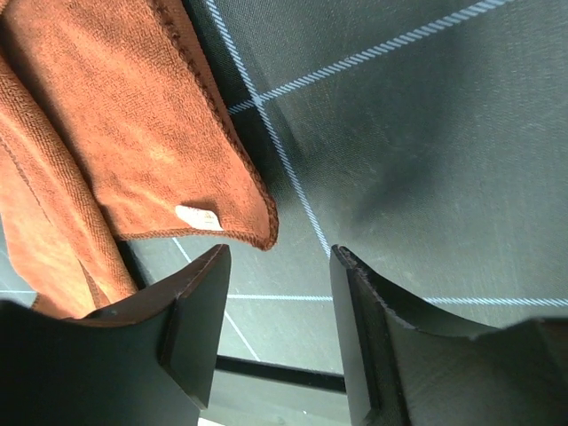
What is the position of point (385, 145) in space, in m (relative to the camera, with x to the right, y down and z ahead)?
(0.036, -0.024, 0.126)

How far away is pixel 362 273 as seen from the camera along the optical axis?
0.110m

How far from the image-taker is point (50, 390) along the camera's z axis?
0.042 metres

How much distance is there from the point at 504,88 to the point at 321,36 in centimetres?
5.8

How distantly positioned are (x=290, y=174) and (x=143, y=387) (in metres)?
0.104

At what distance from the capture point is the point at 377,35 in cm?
10.6

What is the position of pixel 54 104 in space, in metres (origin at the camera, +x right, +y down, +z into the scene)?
(-0.124, -0.058, 0.185)

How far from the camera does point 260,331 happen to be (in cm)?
24.3

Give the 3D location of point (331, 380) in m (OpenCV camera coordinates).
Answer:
(0.032, 0.117, 0.241)

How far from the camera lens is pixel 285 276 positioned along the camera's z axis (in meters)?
0.195

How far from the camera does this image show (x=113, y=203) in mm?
218

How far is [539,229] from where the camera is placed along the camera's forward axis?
0.389ft

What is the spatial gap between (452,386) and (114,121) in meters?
0.180

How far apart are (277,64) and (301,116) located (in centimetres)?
2.1

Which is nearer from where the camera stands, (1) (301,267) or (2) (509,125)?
(2) (509,125)

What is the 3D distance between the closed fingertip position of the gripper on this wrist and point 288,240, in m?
0.028

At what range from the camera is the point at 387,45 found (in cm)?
10.7

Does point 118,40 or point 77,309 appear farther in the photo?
point 77,309

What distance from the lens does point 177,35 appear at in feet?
0.409

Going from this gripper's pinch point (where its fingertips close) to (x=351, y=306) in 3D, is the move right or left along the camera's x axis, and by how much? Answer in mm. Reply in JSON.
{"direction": "right", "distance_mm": 23}

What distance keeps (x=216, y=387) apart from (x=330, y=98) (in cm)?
31.3

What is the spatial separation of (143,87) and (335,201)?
99 millimetres

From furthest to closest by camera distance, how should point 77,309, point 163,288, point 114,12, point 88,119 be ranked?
point 77,309 → point 88,119 → point 114,12 → point 163,288

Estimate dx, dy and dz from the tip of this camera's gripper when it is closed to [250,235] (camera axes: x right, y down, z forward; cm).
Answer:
(-1.4, -0.7, 2.1)

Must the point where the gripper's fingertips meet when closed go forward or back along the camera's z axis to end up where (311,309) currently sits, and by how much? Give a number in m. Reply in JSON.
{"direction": "forward", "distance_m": 0.053}

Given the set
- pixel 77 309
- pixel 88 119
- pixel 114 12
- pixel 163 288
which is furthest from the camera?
pixel 77 309

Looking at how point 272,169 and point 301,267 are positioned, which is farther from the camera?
point 301,267
